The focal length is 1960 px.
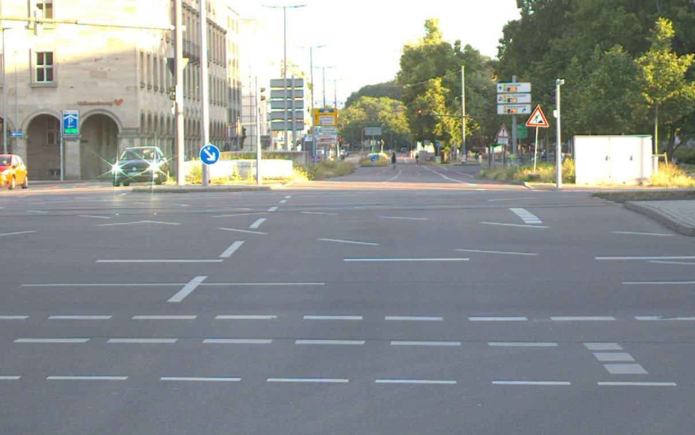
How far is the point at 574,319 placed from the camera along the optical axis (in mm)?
16431

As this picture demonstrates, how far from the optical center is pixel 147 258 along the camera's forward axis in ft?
76.3

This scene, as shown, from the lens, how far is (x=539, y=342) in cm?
1491

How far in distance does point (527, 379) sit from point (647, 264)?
9704 mm

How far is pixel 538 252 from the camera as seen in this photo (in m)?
23.9

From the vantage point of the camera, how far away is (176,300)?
18.0 meters

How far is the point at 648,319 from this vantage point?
53.9 feet

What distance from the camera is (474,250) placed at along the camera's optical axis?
24.4m

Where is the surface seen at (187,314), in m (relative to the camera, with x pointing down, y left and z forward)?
(0.83, 1.38, 16.90)

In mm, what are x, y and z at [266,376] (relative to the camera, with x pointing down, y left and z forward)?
(1020, 525, 12728)

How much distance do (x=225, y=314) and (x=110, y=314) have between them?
1.01 metres

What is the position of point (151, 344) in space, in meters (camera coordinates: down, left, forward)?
(0.94, 1.45, 14.58)

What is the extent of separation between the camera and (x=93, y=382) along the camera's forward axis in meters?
12.3

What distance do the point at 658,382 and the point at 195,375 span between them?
2967 millimetres

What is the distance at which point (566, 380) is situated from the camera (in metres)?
12.7

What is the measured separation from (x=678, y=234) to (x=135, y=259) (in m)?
7.82
